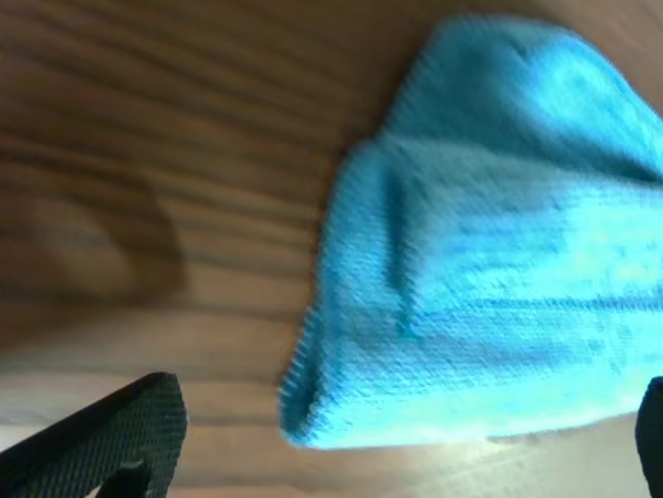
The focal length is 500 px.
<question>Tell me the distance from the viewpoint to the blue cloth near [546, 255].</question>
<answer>155 mm.</answer>
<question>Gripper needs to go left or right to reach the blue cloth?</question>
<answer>Right.</answer>
